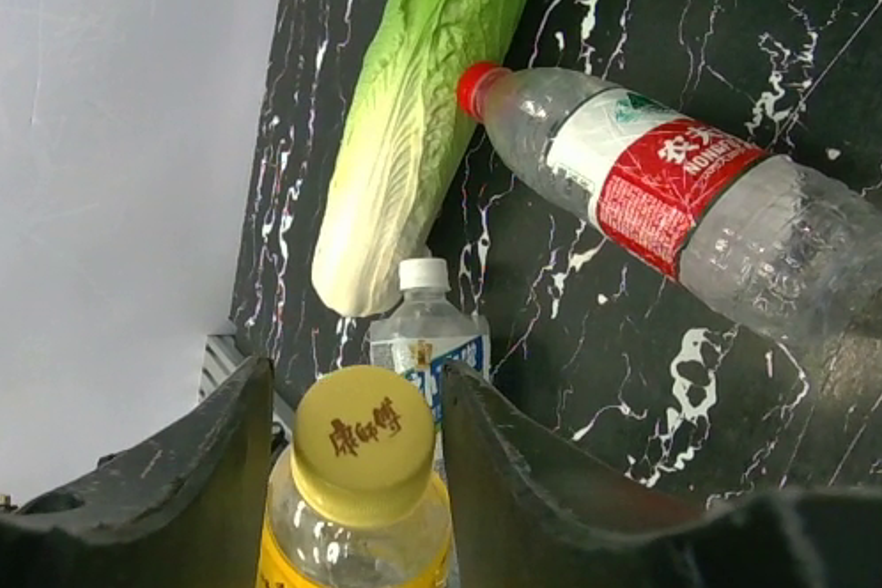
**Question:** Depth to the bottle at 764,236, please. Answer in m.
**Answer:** 0.239 meters.

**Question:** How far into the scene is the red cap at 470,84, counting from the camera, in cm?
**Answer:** 38.5 centimeters.

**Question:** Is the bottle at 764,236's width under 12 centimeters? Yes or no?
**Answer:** Yes.

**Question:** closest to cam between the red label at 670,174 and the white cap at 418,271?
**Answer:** The red label.

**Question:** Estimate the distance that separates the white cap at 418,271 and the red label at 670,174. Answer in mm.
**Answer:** 183 millimeters.

